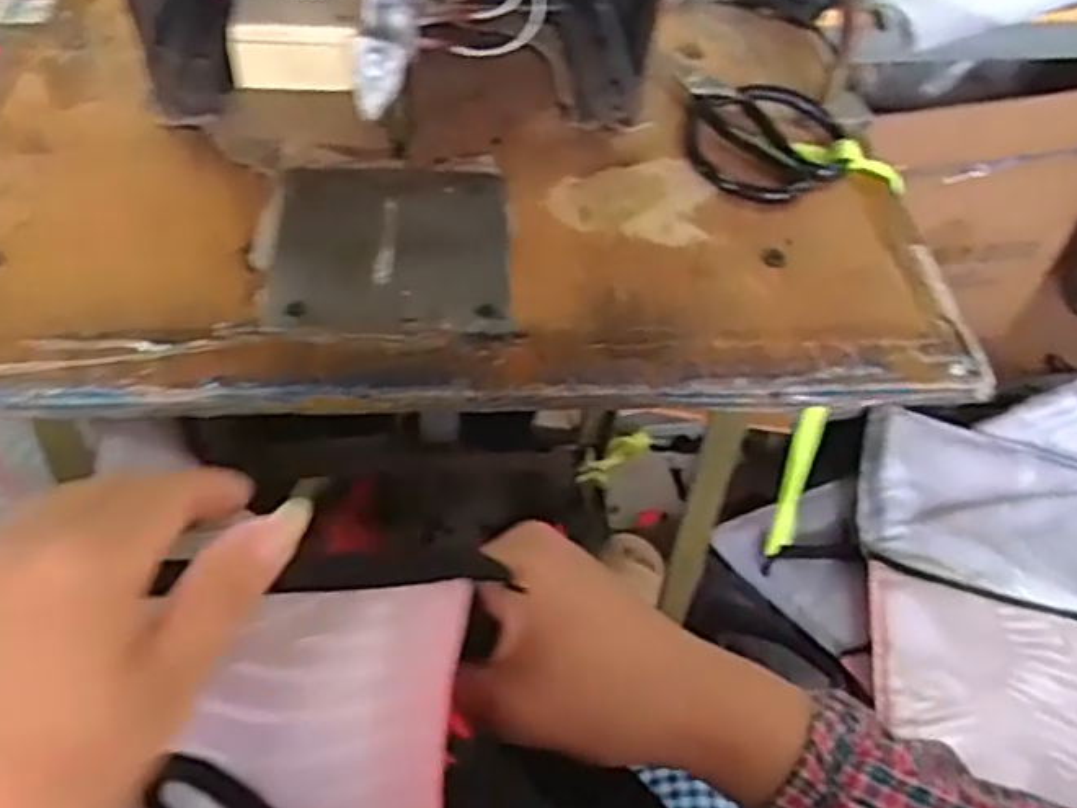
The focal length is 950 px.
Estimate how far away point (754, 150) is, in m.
0.587
